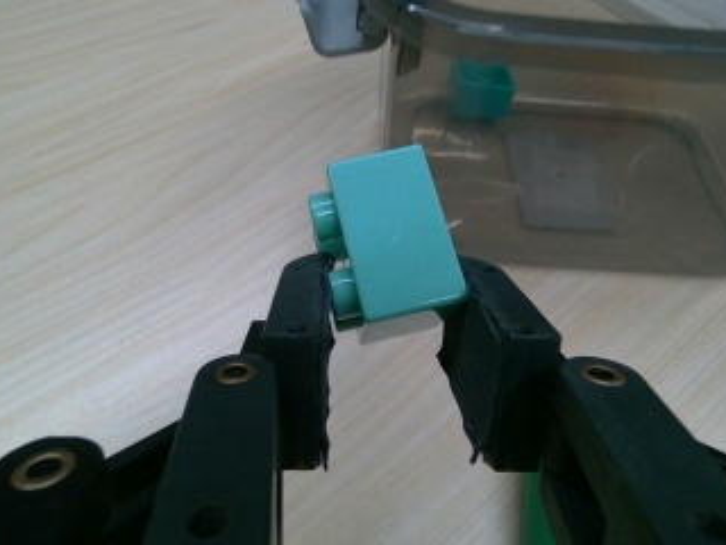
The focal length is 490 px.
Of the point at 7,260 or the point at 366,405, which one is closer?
the point at 366,405

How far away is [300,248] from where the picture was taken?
0.784ft

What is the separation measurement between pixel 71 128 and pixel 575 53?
0.869ft

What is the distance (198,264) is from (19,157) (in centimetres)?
12.6

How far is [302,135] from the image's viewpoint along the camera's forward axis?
0.281m

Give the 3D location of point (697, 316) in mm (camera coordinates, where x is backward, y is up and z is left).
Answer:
(-236, -21, -158)

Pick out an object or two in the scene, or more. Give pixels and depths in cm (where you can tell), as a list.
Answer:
- light teal toy brick (393, 246): 9.1 cm
- darker teal brick (482, 91)
- clear plastic bin (593, 244)

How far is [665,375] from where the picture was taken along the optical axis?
21.8cm

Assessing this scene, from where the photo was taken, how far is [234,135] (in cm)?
27.7

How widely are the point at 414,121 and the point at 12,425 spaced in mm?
190

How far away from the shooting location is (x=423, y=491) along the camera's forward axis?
0.604 feet

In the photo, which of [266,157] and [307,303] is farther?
[266,157]

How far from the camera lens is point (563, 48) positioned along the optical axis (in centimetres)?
12.3

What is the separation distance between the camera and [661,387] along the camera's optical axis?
0.706 feet

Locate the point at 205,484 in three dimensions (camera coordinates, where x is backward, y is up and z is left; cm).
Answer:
(-5.2, -2.3, 1.7)

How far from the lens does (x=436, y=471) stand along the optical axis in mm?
189

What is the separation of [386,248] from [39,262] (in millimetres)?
204

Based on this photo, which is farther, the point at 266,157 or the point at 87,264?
the point at 266,157
